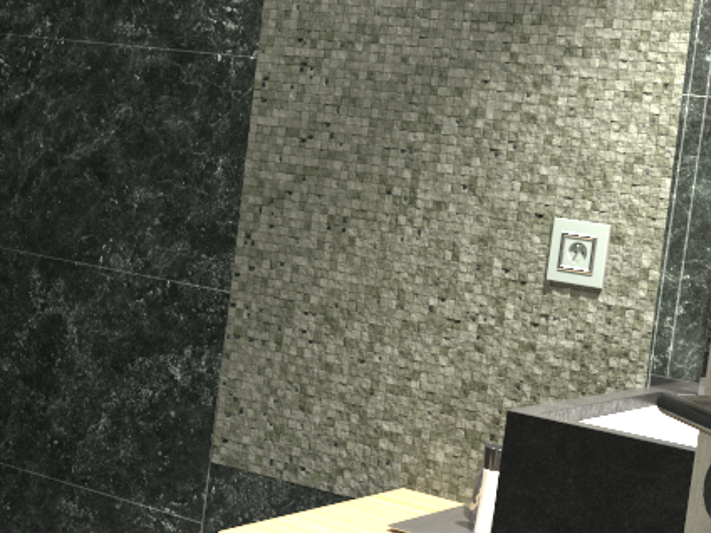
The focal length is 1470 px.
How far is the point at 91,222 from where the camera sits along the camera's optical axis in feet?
12.1

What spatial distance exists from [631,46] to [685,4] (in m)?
0.13

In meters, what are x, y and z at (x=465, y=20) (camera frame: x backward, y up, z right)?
(-3.11, 0.52, 0.24)

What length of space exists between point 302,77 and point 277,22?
0.49 ft

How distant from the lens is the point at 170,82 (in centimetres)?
355

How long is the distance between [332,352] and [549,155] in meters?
0.68

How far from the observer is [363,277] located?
324cm

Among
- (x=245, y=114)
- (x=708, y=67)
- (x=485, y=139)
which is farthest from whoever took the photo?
(x=245, y=114)

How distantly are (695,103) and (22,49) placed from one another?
5.99 ft

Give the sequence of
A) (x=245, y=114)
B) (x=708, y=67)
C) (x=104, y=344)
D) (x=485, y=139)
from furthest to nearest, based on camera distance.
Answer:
(x=104, y=344) > (x=245, y=114) > (x=485, y=139) > (x=708, y=67)

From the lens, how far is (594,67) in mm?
2939

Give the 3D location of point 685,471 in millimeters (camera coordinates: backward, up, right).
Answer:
(-2191, -310, 497)

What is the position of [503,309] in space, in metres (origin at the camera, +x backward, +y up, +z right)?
(-3.05, -0.09, 0.31)

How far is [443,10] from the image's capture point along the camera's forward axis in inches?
123

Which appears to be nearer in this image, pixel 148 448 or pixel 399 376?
pixel 399 376

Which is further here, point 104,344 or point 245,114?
point 104,344

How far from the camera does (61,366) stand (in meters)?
3.73

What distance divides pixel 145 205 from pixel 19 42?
0.61 metres

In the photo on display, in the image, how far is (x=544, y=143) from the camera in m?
3.00

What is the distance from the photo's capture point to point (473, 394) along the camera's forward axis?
3083mm

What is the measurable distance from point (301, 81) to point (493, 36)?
1.63 ft

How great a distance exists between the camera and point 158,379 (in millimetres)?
3557

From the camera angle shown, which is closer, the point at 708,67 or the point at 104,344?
the point at 708,67
